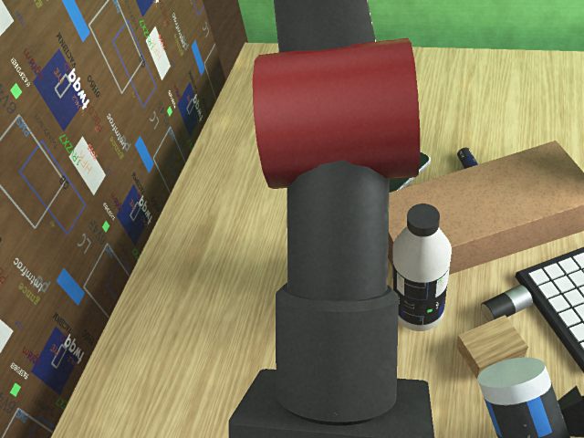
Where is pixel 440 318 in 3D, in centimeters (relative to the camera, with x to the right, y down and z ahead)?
(16.9, 11.4, 64.7)

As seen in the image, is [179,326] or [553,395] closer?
[553,395]

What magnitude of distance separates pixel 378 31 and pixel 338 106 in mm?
877

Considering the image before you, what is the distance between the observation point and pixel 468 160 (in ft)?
2.55

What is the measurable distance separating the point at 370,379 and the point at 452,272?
49.8cm

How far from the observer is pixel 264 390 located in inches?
9.94

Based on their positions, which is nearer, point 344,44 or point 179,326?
point 344,44

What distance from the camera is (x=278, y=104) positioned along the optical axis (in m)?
0.20

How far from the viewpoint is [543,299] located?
2.091ft

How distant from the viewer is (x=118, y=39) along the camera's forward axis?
2.601ft

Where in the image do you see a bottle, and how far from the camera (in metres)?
(421, 269), 0.554 metres

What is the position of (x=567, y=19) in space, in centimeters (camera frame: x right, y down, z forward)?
(44.1, -32.0, 91.1)

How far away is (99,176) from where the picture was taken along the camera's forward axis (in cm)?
78.6

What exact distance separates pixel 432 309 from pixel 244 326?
0.23 m

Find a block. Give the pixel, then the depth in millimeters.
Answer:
(491, 344), 599 millimeters

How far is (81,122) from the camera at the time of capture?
28.98 inches

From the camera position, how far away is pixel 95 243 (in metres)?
0.79

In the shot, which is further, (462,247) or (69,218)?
(69,218)

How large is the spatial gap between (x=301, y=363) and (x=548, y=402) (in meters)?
0.33
